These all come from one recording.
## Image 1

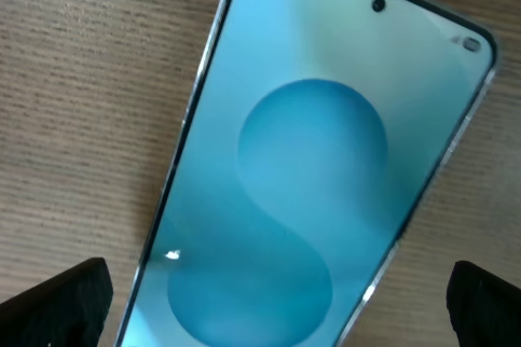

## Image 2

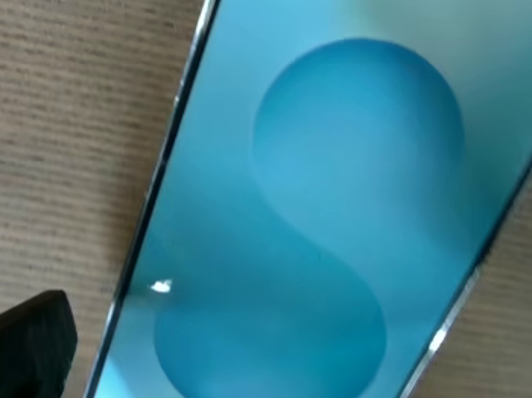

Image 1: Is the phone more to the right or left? right
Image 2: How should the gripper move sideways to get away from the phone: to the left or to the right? left
